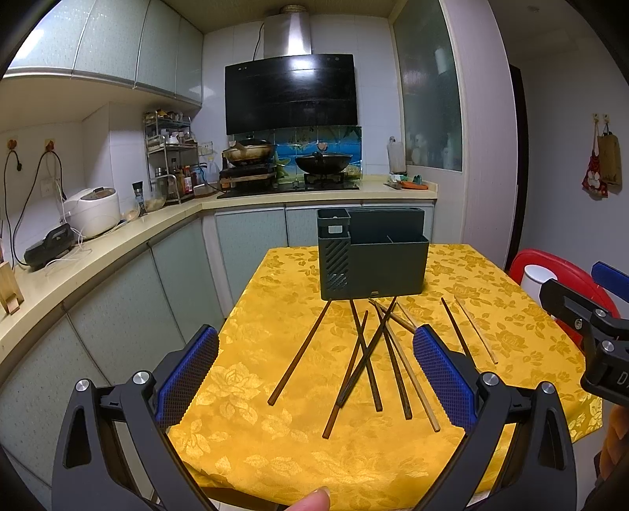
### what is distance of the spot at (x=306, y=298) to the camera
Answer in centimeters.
48.1

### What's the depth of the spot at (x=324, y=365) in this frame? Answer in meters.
0.317

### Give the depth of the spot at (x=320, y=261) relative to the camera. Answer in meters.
0.442

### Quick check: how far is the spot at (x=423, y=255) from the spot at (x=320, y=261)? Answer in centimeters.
19.7

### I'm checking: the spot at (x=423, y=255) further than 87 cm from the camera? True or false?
False

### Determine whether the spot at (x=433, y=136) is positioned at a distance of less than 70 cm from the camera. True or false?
False

